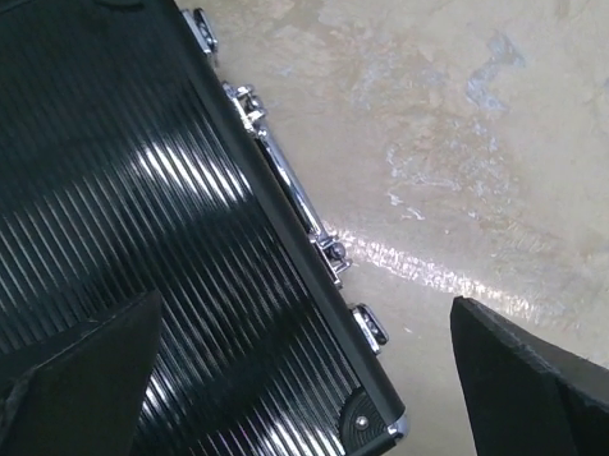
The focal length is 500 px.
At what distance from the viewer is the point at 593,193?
33.5 centimetres

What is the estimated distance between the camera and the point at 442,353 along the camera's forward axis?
0.32m

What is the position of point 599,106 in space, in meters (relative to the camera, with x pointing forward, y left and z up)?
(0.340, -0.210, 0.087)

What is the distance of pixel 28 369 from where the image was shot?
3.53 inches

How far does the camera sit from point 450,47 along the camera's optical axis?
333 mm

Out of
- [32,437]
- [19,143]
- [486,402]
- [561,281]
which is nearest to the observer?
[32,437]

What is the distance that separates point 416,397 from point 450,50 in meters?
0.23

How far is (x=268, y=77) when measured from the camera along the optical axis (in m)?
0.32

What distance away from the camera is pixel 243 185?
0.827 feet

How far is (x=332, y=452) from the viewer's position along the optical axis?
0.24m

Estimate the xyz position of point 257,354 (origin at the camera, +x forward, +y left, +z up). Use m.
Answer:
(0.245, 0.023, -0.062)

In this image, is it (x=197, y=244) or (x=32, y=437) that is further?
(x=197, y=244)

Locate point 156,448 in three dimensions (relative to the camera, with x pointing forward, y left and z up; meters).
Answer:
(0.238, 0.069, -0.104)

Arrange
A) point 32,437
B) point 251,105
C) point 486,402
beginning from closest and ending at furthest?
point 32,437 → point 486,402 → point 251,105

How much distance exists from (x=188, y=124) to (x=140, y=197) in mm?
43

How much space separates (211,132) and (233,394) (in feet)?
0.42

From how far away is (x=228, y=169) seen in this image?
252mm

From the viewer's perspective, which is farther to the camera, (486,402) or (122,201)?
(122,201)

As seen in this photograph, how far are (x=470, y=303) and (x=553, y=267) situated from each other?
23.0cm

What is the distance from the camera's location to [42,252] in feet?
0.79

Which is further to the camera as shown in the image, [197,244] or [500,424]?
[197,244]

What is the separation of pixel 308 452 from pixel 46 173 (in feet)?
0.61

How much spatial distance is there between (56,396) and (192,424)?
0.16 m
